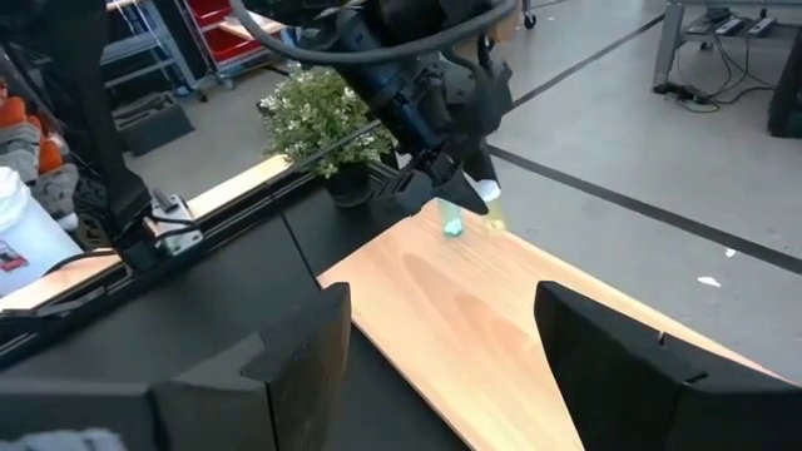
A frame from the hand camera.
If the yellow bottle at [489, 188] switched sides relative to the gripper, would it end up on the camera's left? yes
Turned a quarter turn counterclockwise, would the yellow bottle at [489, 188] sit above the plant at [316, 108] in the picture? yes
